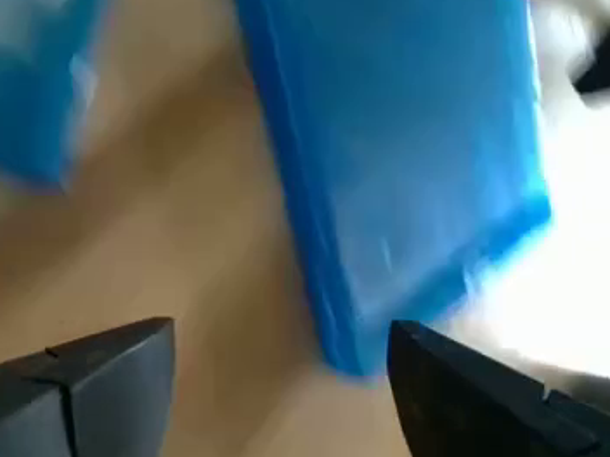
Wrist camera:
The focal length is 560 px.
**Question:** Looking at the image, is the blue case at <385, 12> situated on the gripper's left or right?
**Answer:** Right

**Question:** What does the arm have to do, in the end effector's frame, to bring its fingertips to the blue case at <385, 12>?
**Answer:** Right: 0.039 m, up: 0.063 m, forward: 0.096 m

